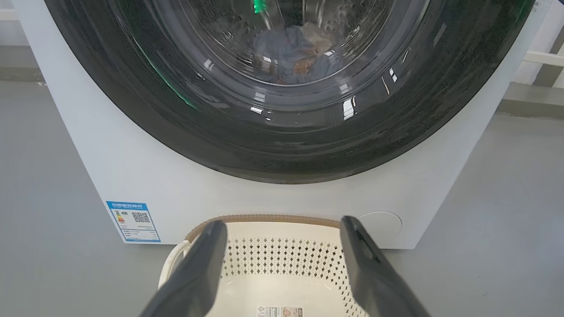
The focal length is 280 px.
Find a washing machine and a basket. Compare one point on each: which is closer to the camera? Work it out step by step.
Washing machine: at (197, 53), depth ≈ 33.4 cm
Basket: at (283, 287), depth ≈ 50.5 cm
Comparison: 33.4 < 50.5
Answer: washing machine
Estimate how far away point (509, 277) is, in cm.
55.8
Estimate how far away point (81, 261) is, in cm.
51.5
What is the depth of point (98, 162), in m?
0.406
